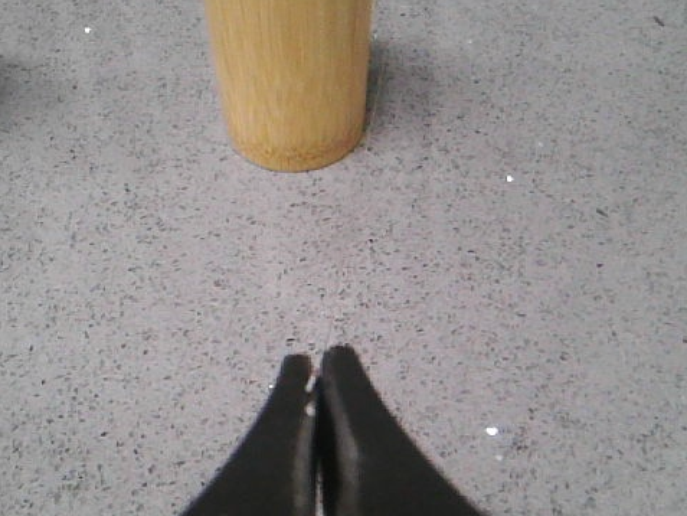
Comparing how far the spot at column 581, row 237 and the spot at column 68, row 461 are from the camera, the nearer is the spot at column 68, row 461.
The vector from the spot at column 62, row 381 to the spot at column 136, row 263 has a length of six centimetres.
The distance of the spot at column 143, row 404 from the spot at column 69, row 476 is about four centimetres.
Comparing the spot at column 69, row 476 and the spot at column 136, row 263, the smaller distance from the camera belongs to the spot at column 69, row 476.
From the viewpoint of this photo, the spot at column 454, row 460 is twenty-nine centimetres away.
